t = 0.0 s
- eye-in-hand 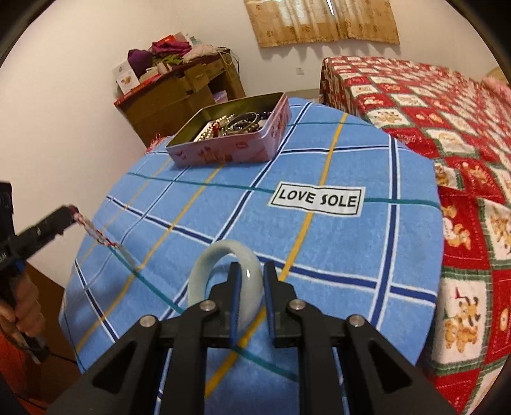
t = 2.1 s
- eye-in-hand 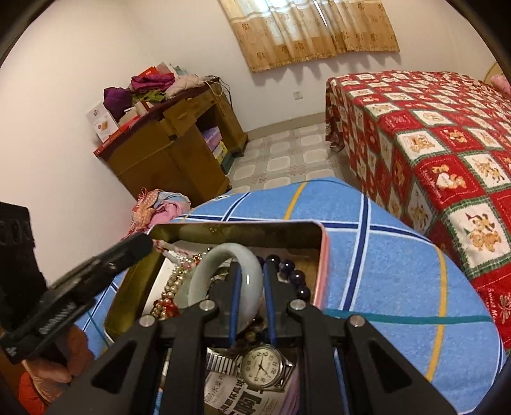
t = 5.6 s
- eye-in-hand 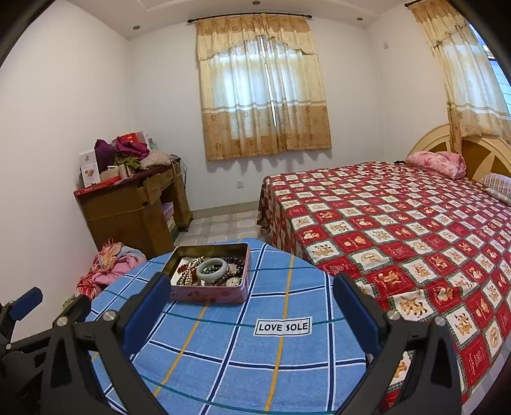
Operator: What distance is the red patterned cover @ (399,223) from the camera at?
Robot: 53.0 cm.
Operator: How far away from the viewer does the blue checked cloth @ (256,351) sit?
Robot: 25.6 cm.
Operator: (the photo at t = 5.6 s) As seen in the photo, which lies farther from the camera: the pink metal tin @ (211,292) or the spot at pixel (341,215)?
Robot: The spot at pixel (341,215).
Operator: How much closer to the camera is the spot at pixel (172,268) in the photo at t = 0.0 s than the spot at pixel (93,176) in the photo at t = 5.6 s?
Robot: 87.8 cm.
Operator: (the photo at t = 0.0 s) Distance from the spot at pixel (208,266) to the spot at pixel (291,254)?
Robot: 7.0 cm.
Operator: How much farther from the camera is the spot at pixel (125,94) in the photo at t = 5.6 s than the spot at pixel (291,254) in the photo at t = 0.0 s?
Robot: 154.5 cm.
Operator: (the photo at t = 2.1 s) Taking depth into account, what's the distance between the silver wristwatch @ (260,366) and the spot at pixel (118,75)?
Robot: 200.6 cm.
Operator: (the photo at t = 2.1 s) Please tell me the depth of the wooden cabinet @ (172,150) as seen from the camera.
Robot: 94.5 cm.
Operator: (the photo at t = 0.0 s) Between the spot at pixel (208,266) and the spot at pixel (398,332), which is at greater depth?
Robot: The spot at pixel (208,266).
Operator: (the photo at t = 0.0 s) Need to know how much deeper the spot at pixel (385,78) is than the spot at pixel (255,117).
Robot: 7.3 cm.
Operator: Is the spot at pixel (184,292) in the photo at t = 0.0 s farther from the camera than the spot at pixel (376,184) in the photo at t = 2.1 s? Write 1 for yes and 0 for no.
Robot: 0
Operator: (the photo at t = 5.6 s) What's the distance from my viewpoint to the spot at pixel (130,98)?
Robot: 179.0 cm.
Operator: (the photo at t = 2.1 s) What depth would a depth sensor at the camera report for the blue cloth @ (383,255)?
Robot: 12.9 cm.
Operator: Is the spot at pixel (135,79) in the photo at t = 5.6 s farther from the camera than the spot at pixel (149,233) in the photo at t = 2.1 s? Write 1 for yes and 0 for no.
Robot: 1
